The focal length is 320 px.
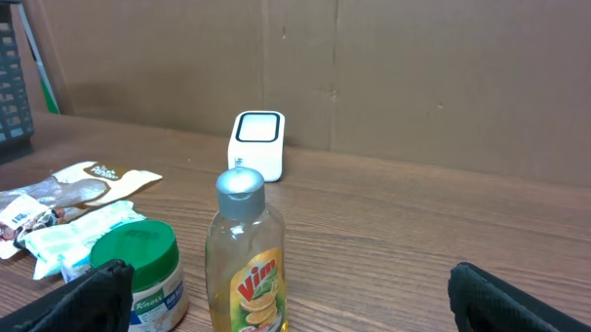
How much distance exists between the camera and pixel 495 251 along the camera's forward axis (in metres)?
0.378

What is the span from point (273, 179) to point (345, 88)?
223 millimetres

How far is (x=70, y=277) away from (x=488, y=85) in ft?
2.014

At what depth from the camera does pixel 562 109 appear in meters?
0.485

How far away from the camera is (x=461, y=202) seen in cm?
47.5

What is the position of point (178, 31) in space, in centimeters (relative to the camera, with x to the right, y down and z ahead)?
(-24.9, -28.8, 67.0)

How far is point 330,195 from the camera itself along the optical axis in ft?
1.624

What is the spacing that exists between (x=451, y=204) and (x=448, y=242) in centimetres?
9.8

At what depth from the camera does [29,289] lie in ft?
1.073

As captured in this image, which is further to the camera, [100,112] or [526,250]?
[100,112]

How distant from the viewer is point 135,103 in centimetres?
80.3

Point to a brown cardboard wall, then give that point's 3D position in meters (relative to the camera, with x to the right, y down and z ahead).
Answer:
[428,76], at (0.228, -0.153, 0.534)

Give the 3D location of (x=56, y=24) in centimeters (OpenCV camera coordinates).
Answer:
(-60.5, -35.8, 79.3)

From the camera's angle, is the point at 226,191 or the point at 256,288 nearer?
the point at 226,191

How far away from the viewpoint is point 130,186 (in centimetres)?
49.6

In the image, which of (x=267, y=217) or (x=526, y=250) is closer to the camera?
(x=267, y=217)

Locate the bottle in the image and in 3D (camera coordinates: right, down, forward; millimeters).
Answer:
(248, 271), at (-31, 70, 212)

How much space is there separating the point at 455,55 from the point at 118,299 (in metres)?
0.565

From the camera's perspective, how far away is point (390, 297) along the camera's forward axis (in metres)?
0.317
